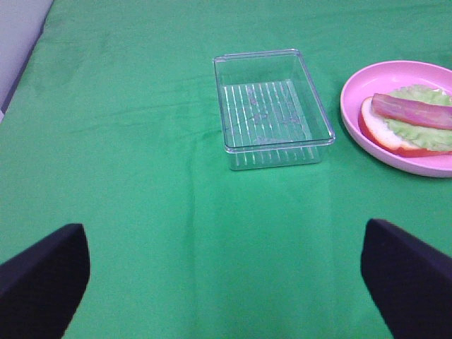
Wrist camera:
right of the claw: the empty tray @ [272, 106]? Format: JSON

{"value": true}

depth from camera for the empty tray @ [272, 106]
Use meters. Format: JSON

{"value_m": 0.524}

